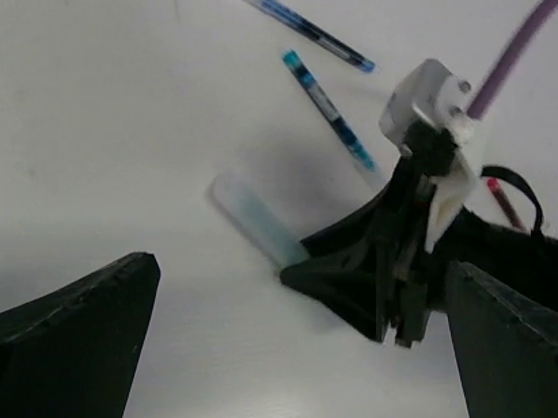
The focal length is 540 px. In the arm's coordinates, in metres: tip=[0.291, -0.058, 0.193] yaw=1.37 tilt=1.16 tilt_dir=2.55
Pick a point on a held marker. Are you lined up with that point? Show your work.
Held marker: pixel (249, 219)
Spot straight below the gripper: (84, 273)
Offset right in the picture ≈ 0.103 m
Offset up in the picture ≈ 0.038 m
Picture right, in the arm's axes = (cos(yaw), sin(yaw)) = (cos(1.37), sin(1.37)) = (0.199, 0.980)
Picture up, in the arm's axes = (-sin(yaw), cos(yaw)) = (-0.980, 0.199)
Move = offset right * picture right + offset up * picture up = 0.103 * (0.199, 0.980) + 0.038 * (-0.980, 0.199) = (-0.017, 0.109) m
Target = tip + move = (0.291, -0.058) + (-0.017, 0.109) = (0.274, 0.051) m
Length of the move = sqrt((-0.017)^2 + 0.109^2) = 0.110 m
Lined up (within 0.02 m)? 0.110 >= 0.02, so no
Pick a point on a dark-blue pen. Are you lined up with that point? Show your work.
Dark-blue pen: pixel (299, 19)
Spot straight below the gripper: (84, 273)
Offset right in the picture ≈ 0.134 m
Offset up in the picture ≈ 0.185 m
Picture right, in the arm's axes = (cos(yaw), sin(yaw)) = (cos(1.37), sin(1.37)) = (0.199, 0.980)
Picture up, in the arm's axes = (-sin(yaw), cos(yaw)) = (-0.980, 0.199)
Move = offset right * picture right + offset up * picture up = 0.134 * (0.199, 0.980) + 0.185 * (-0.980, 0.199) = (-0.155, 0.168) m
Target = tip + move = (0.291, -0.058) + (-0.155, 0.168) = (0.136, 0.110) m
Length of the move = sqrt((-0.155)^2 + 0.168^2) = 0.229 m
Lined up (within 0.02 m)? 0.229 >= 0.02, so no
